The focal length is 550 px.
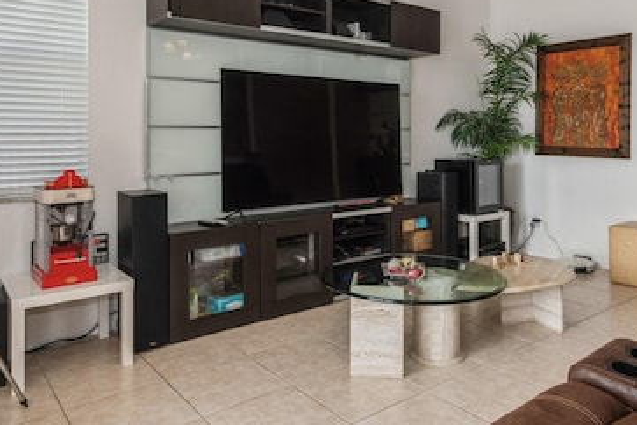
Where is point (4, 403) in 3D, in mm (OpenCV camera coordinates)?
(-1394, 832, 2559)

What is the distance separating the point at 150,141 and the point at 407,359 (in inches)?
77.8

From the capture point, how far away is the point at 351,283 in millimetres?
2906

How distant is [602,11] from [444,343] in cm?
345

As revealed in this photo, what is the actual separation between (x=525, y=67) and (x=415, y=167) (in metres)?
1.50

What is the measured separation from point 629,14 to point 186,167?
12.4 ft

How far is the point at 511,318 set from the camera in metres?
3.43

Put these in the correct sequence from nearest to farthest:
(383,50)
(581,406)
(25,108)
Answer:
1. (581,406)
2. (25,108)
3. (383,50)

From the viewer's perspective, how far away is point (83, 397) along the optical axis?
260 cm

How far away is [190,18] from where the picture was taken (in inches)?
122

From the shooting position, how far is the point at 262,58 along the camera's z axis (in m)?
3.80

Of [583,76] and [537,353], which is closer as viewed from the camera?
[537,353]

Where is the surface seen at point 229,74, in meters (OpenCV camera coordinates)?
(-0.58, -0.89, 3.47)

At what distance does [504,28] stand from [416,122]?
147 cm

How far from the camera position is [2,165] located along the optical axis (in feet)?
9.72

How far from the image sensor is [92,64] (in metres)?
3.15

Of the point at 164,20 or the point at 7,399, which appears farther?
the point at 164,20

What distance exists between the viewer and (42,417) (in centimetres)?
244

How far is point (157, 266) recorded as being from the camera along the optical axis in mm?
3079

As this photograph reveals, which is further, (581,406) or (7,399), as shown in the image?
(7,399)

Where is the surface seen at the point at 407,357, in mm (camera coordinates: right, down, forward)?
(475, 755, 3006)

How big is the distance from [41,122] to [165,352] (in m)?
1.45

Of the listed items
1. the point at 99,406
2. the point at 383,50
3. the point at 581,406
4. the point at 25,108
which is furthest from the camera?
the point at 383,50
